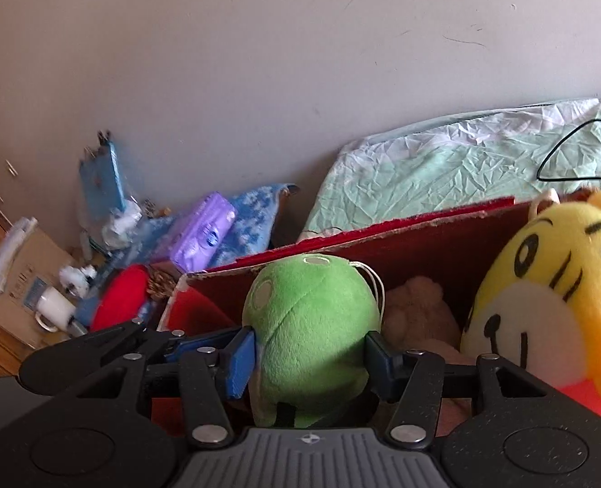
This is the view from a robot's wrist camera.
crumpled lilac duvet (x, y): not in view
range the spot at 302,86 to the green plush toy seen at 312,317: 20 in
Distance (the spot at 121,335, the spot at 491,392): 6 in
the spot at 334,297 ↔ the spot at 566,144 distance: 16 in
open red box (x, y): 403,226
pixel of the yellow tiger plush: 575,303
